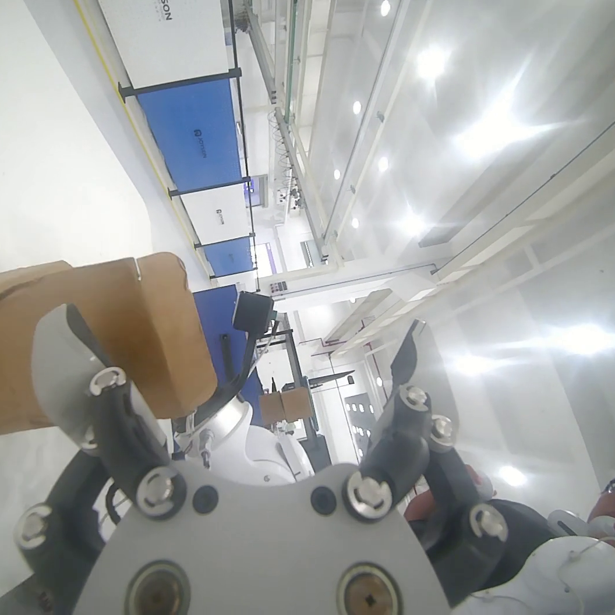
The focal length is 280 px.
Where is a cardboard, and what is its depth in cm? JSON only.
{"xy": [289, 406], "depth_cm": 81.5}
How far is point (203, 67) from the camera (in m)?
2.471
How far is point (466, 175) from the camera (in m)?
3.967
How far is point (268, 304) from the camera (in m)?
0.248
